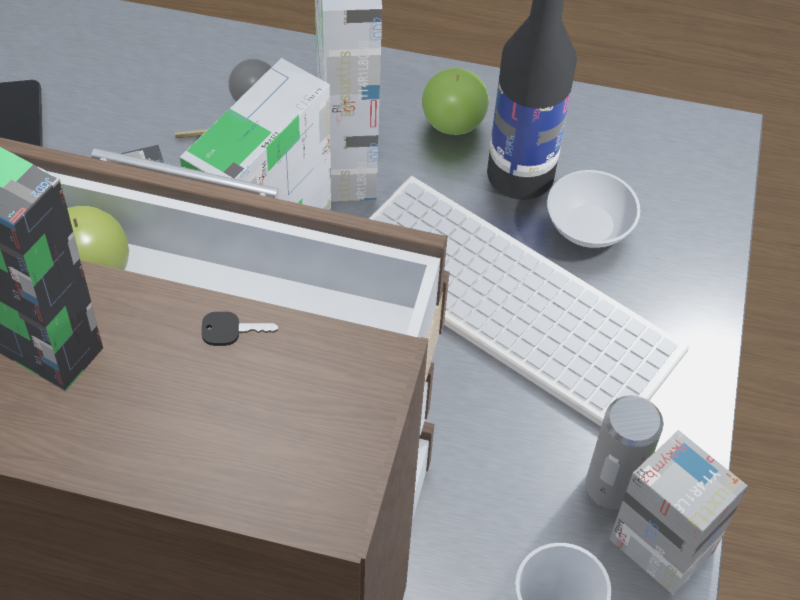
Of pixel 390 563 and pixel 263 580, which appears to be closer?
pixel 263 580

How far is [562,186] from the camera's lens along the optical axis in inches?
62.16

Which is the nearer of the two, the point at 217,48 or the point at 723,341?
the point at 723,341

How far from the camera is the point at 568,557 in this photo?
1.271 m

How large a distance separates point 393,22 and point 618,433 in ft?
5.145

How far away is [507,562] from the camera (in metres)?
1.358

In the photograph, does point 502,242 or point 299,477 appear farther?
point 502,242

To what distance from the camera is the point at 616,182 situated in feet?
5.181

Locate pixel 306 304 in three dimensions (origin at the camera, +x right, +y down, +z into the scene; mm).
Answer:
(-71, 3, 1101)

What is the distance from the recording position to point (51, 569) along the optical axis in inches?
40.95

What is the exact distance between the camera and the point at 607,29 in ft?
8.898

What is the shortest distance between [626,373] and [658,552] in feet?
0.695

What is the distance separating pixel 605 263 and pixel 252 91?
0.424 meters

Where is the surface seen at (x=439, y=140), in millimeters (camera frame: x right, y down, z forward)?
(45, -181, 1646)

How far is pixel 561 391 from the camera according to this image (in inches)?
57.02

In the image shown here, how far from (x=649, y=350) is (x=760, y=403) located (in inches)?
33.66

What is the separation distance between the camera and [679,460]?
1269mm
